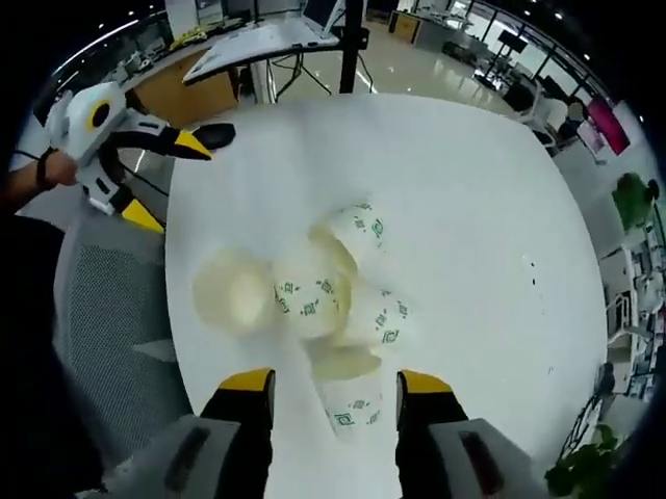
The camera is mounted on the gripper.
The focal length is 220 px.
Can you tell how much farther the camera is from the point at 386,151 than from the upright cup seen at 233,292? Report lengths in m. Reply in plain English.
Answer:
Roughly 0.166 m farther from the camera.
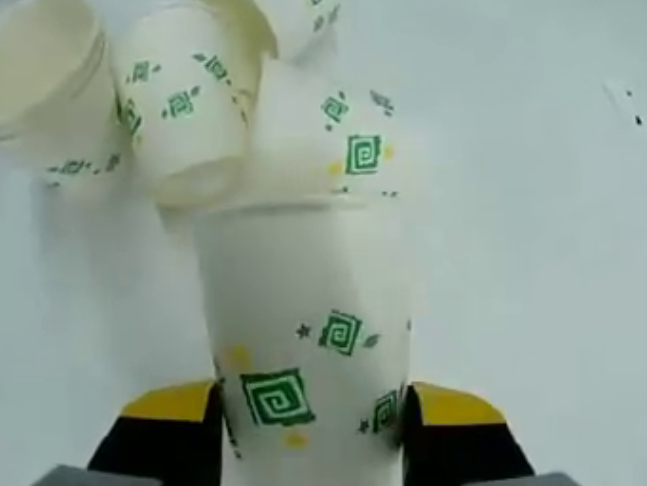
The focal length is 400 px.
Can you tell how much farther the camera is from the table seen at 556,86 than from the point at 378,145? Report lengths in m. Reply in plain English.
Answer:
Roughly 0.120 m farther from the camera.
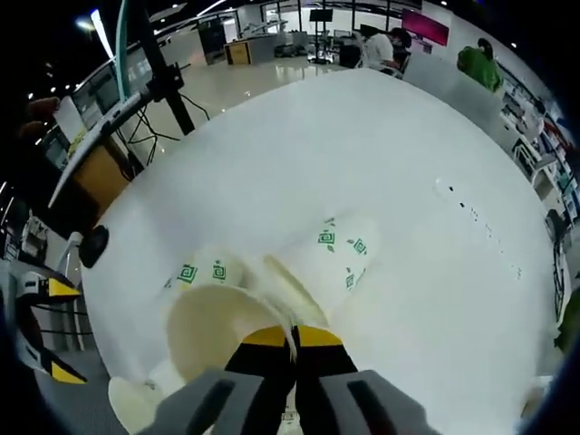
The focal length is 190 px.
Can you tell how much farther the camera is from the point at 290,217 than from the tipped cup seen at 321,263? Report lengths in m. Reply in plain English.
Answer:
Roughly 0.094 m farther from the camera.
